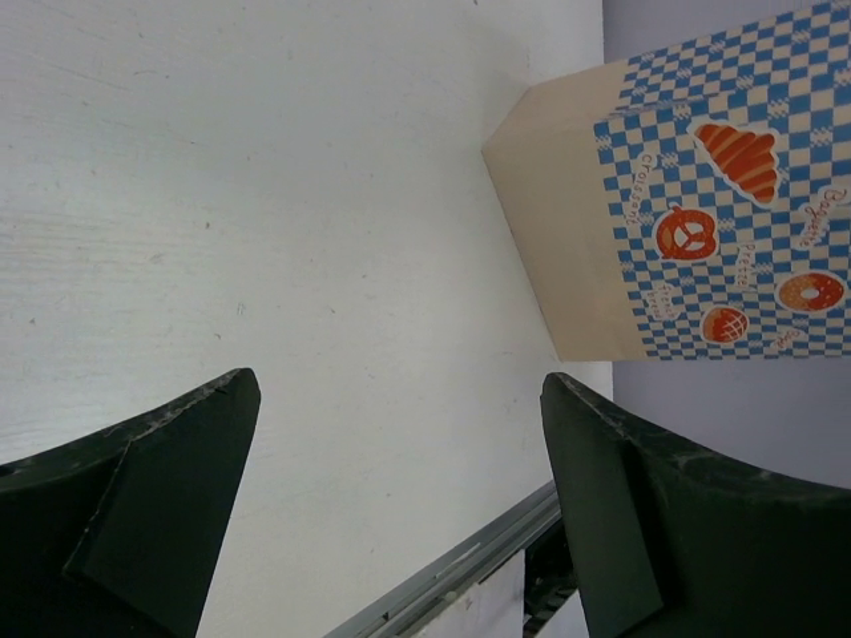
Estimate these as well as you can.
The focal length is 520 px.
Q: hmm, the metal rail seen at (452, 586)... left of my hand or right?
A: right
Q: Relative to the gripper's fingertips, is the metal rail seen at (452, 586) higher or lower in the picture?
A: lower
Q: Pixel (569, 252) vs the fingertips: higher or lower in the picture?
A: higher
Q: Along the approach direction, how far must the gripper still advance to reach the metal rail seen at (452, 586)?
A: 2.4 centimetres
